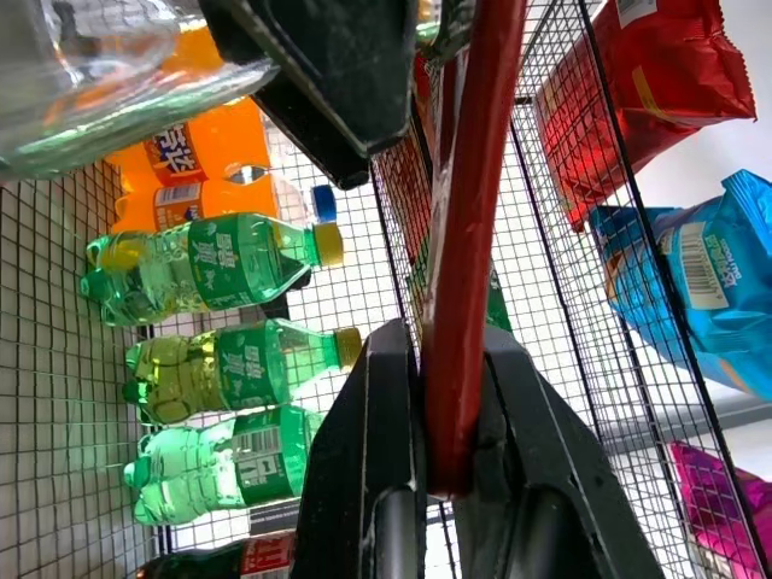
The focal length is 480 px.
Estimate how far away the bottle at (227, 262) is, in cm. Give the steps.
Actual size ≈ 16.1 cm
Edge pixels: (81, 287), (342, 243)
Apparent size = sqrt((342 - 81)^2 + (287 - 243)^2) = 265 px
Depth = focal length * actual size / apparent size = 480 * 16.1 / 265 = 29.2 cm
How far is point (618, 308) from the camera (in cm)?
34.9
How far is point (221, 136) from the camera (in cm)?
35.2
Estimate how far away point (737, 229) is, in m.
0.229
